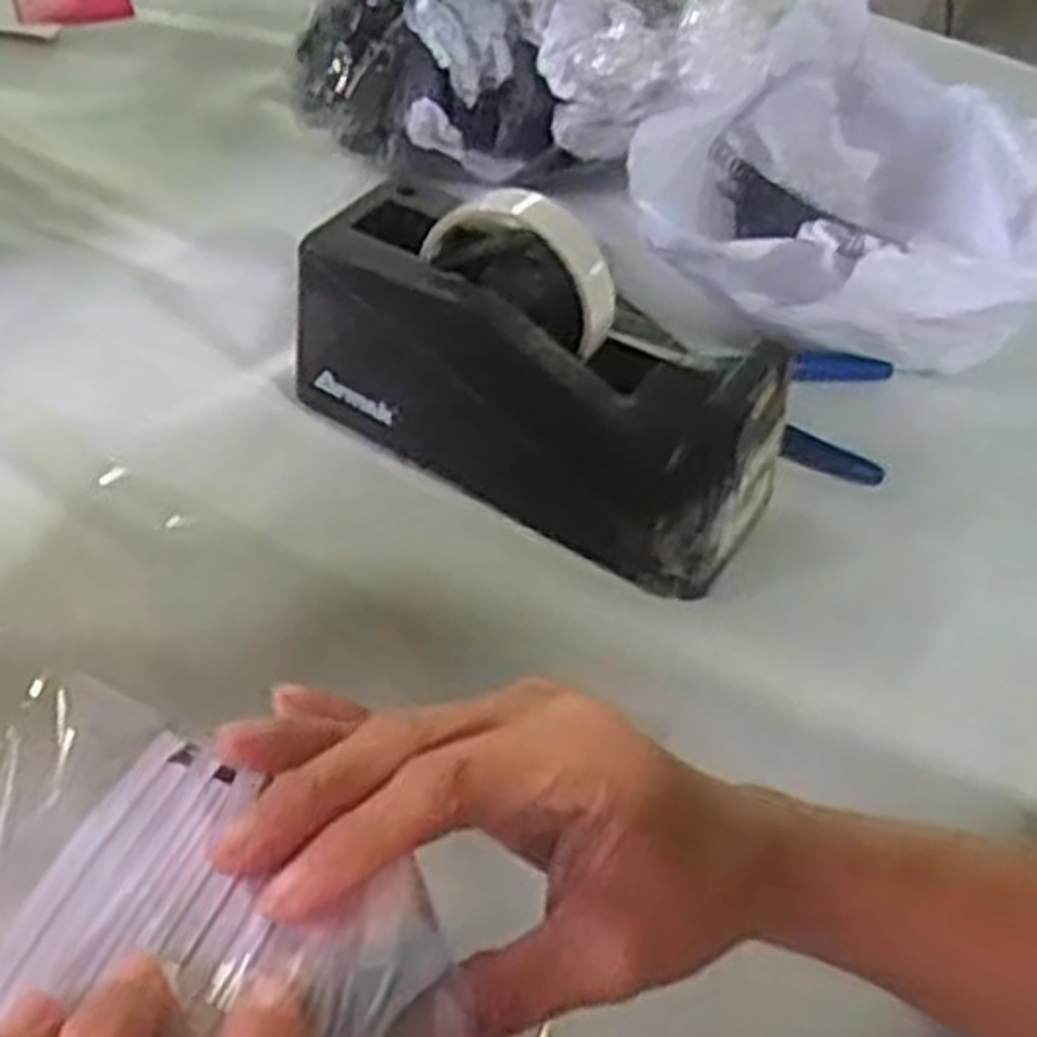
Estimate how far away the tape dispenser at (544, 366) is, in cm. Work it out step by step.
Endpoints: (299, 241), (771, 492)
True size ~ 22.3 cm
Size in the image = sqrt((771 - 299)**2 + (492 - 241)**2) = 535 px
Focal length ~ 1280 px
Distance = focal length * true size / size in the image = 1280 * 22.3 / 535 = 53.4 cm
